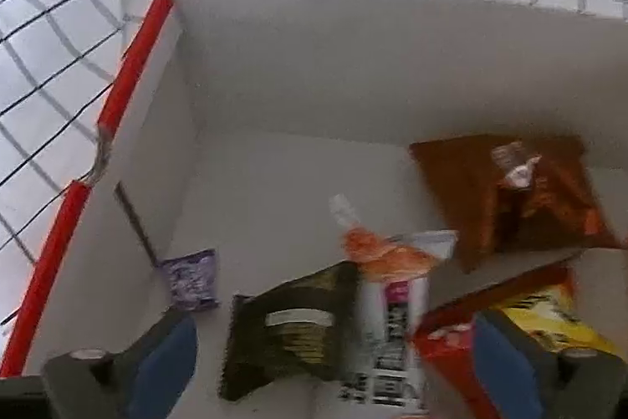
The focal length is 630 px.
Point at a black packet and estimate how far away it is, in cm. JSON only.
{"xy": [288, 339], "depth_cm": 25.4}
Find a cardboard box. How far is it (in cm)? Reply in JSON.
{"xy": [426, 25], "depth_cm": 29.7}
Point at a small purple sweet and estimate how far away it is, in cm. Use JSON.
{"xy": [190, 280], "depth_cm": 30.6}
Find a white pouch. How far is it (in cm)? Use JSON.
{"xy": [385, 418], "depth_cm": 24.7}
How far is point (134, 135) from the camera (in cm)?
26.5
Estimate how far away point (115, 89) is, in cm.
25.3
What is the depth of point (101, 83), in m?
0.397
